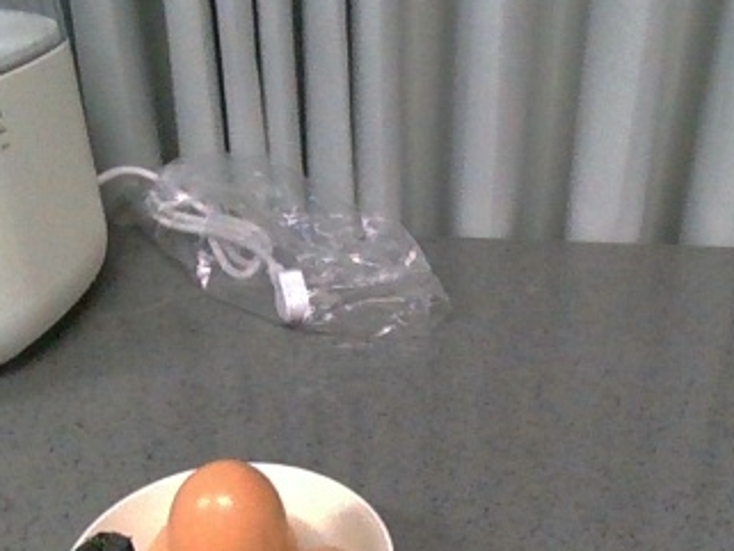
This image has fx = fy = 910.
(1) Give the depth of the egg at [229, 531] relative to the camera.
[a] 214 mm
[b] 426 mm
[c] 602 mm
[d] 302 mm
Solution: d
(2) whats closer to the camera the point at [254, 280] or the point at [37, 376]
[a] the point at [37, 376]
[b] the point at [254, 280]
Solution: a
(3) Let me know the depth of the point at [426, 398].
[a] 502 mm
[b] 1308 mm
[c] 2109 mm
[d] 811 mm
Solution: a
(4) Does the gap between the lens and the point at [417, 282] exceed 800 mm?
[a] No
[b] Yes
Solution: a
(5) checking depth order, the point at [154, 78] or the point at [170, 433] nearer the camera?
[a] the point at [154, 78]
[b] the point at [170, 433]
Solution: b
(6) The egg at [229, 531] to the point at [254, 280], how far?
[a] 204 mm
[b] 327 mm
[c] 127 mm
Solution: b
(7) What depth would a depth sensor at the camera report for the point at [120, 462]?
[a] 804 mm
[b] 454 mm
Solution: b
